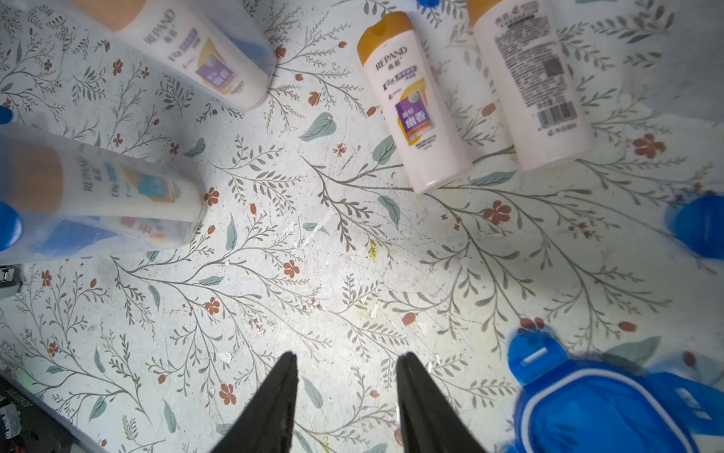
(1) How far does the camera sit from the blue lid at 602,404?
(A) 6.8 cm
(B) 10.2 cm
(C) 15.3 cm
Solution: (C) 15.3 cm
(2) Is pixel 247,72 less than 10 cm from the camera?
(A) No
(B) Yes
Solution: (A) No
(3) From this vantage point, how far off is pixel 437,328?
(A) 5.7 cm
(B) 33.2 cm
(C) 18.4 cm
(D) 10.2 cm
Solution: (C) 18.4 cm
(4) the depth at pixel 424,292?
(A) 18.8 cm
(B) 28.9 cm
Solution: (A) 18.8 cm
